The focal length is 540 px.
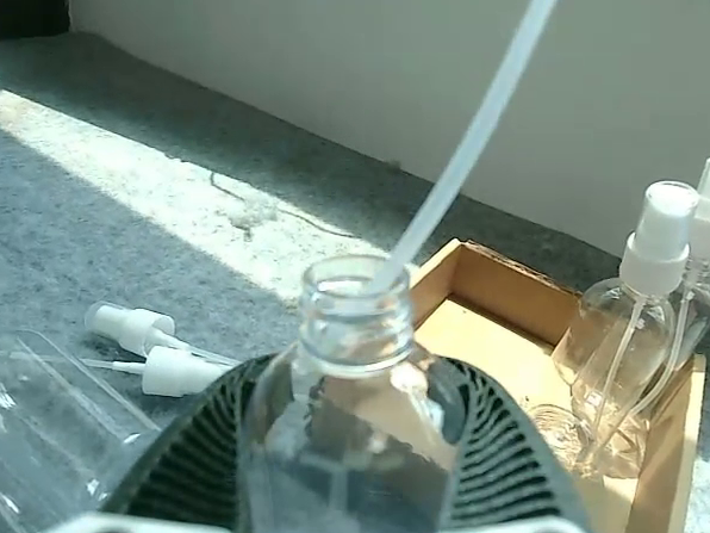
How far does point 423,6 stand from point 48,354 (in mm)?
357

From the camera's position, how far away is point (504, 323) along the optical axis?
33.9cm

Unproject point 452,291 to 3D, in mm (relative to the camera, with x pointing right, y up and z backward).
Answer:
(65, -17, -356)

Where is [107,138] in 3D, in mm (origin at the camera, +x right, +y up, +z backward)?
(-208, 107, -463)

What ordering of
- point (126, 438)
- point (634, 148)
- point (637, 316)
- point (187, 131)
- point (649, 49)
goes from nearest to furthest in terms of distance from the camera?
1. point (637, 316)
2. point (126, 438)
3. point (649, 49)
4. point (634, 148)
5. point (187, 131)

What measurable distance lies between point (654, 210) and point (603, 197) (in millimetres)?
247

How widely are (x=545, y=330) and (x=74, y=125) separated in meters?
0.419

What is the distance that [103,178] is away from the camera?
0.414 metres

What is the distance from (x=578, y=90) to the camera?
1.278ft

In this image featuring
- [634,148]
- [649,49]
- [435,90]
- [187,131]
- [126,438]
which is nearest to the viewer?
[126,438]

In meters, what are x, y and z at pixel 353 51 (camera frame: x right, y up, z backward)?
(-0.001, 0.190, -0.477)

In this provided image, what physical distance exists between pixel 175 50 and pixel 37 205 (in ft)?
0.964

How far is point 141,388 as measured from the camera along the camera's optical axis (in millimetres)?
264

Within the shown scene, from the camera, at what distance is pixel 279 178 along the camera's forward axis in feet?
1.486

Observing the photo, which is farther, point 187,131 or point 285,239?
point 187,131

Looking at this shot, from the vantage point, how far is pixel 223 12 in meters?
0.535

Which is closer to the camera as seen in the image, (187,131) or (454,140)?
(454,140)

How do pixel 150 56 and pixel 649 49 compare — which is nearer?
pixel 649 49

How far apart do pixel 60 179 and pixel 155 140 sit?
95 millimetres

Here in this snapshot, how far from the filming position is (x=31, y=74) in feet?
1.800

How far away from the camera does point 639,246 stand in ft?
0.648

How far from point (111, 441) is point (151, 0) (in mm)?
505

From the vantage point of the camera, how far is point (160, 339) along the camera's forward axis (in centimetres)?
27.1
